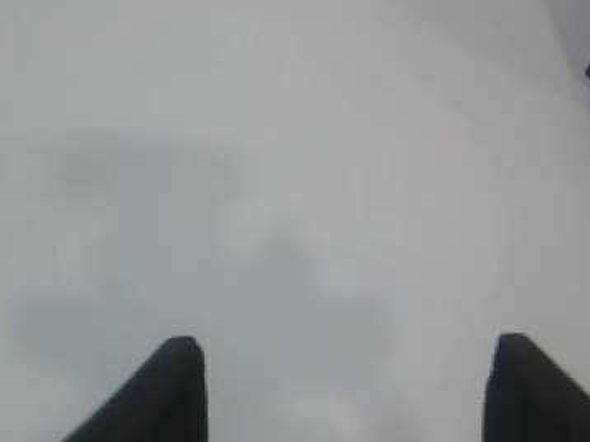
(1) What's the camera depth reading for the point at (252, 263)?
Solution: 402 mm
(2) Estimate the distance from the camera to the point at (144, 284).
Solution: 400 mm
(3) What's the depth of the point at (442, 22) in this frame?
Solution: 480 mm
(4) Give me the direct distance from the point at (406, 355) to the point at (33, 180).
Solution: 218 mm
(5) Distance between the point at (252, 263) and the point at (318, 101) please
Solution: 108 mm
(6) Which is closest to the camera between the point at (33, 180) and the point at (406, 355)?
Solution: the point at (406, 355)
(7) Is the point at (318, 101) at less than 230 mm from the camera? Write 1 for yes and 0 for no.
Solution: 0
